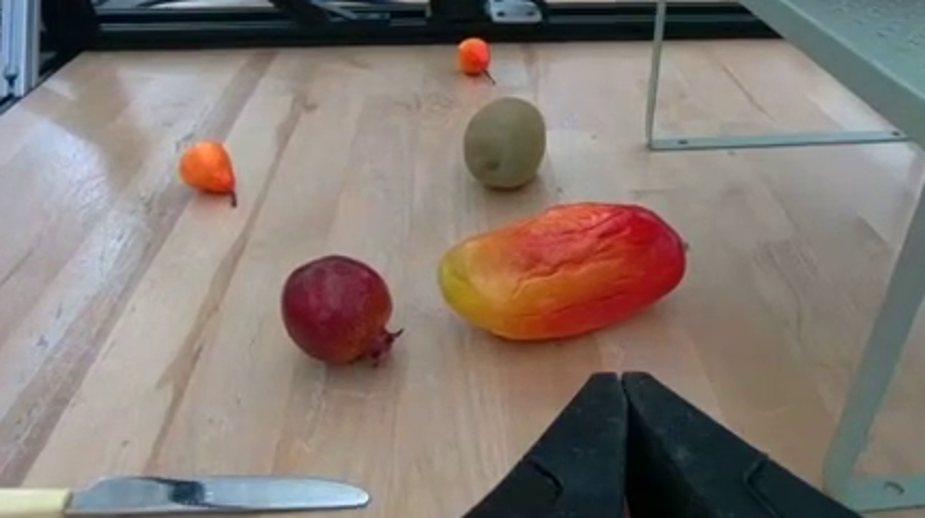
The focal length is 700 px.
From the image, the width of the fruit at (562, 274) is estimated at 6.1 centimetres.
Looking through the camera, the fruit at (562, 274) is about 31.8 centimetres away.
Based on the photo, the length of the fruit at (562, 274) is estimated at 11.6 centimetres.
